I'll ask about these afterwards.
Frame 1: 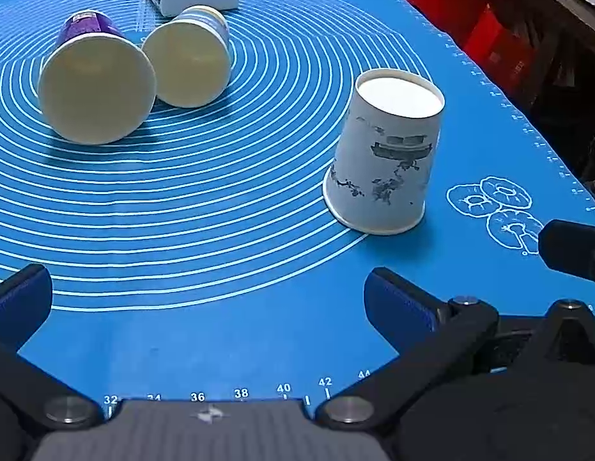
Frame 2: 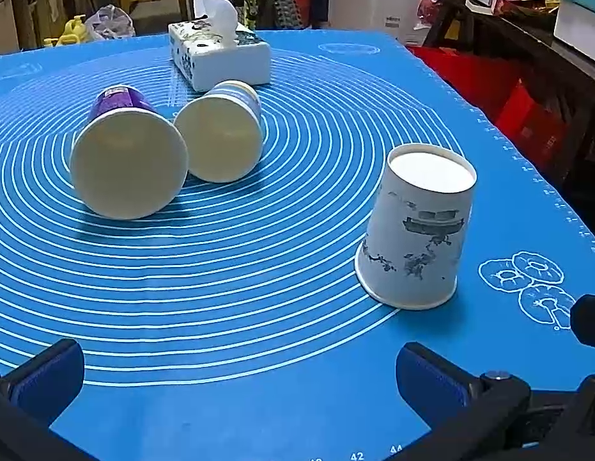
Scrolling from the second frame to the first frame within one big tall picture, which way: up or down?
down
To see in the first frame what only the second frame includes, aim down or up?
up
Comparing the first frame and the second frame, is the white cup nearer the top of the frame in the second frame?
no
